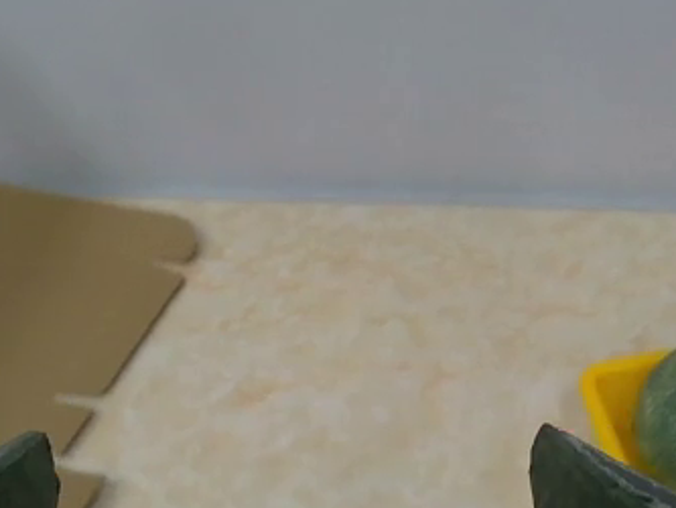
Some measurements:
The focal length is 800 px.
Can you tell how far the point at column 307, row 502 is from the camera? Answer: 603 millimetres
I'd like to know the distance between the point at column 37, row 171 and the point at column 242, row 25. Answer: 363 millimetres
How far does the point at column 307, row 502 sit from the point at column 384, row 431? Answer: 86 millimetres
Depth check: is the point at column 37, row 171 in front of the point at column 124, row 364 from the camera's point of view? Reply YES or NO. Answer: NO
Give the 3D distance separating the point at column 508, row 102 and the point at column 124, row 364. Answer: 428 millimetres
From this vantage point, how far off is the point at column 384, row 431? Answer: 639 millimetres
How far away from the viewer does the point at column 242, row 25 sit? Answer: 749 millimetres
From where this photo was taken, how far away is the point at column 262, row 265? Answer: 803 millimetres
